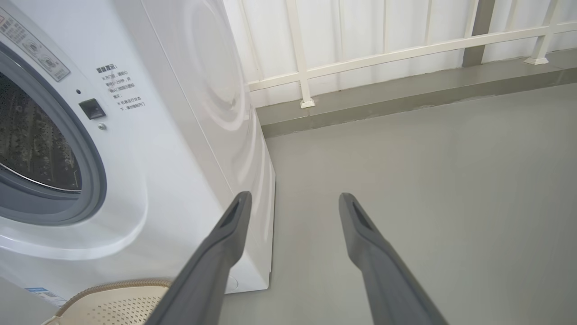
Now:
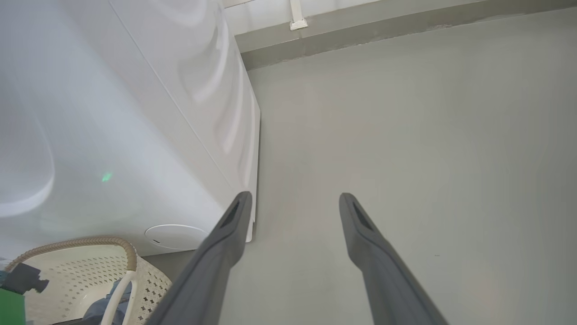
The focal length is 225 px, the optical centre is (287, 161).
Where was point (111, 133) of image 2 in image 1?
[192, 205]
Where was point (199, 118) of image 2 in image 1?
[239, 191]
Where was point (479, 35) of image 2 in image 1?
[457, 114]
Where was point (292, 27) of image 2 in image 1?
[302, 106]
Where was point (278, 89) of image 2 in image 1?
[290, 156]
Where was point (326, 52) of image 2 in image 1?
[330, 125]
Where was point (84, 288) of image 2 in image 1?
out of view
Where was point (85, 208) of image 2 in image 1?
[149, 254]
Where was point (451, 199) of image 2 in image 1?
[432, 256]
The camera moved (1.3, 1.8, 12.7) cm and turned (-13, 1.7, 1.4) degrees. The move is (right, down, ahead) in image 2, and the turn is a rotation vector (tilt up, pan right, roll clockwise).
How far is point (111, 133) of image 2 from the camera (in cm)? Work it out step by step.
Same point in image 1: (192, 205)
Lens distortion: small
With the camera's turn undone = (192, 205) rotated by (13, -1.7, -1.4) degrees = (186, 156)
Shift in x = 186 - 111 = 75 px
Pixels from centre = 186 - 287 = -101 px
Depth = (focal length × move right - pixels from centre × move ahead) / shift = (225 × 1.3 - (-101) × 12.7) / 75 = (292.5 - (-1282.7)) / 75 = 1575.2 / 75 = 21.0 cm
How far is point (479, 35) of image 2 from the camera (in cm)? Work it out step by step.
Same point in image 1: (457, 114)
Lens distortion: too large to triangulate
Depth by eye ≈ 72.0 cm
